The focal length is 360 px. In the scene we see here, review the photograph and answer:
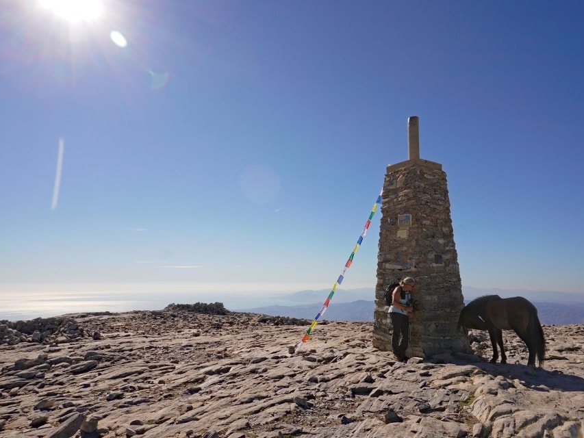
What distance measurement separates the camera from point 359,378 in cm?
863

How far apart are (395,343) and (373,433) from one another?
4.44 m

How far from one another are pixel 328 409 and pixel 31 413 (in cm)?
749

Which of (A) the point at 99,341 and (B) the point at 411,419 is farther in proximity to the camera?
(A) the point at 99,341

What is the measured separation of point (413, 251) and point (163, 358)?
989 centimetres

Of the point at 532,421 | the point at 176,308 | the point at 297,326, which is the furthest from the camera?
the point at 176,308

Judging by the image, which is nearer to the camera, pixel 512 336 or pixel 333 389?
pixel 333 389

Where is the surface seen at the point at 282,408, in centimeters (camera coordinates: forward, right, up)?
(727, -20, -388)

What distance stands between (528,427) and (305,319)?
20392 millimetres

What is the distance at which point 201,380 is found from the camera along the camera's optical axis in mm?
10512

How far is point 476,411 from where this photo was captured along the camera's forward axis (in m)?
6.37

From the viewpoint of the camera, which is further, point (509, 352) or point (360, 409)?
point (509, 352)

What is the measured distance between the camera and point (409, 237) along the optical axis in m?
11.1

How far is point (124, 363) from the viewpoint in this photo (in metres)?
12.7

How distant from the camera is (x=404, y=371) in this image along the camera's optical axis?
28.7 ft

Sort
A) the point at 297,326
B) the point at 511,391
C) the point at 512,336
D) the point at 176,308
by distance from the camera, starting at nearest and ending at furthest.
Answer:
the point at 511,391 < the point at 512,336 < the point at 297,326 < the point at 176,308

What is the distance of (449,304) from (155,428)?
28.2 feet

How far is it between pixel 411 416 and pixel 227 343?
1053cm

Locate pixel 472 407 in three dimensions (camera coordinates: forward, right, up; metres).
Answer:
(6.59, 3.29, -3.45)

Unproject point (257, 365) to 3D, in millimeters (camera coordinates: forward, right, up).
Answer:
(10913, -1053, -4506)

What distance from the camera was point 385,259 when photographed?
1174 cm

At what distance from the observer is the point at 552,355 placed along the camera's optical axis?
11.3 metres

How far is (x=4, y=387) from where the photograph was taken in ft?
35.5
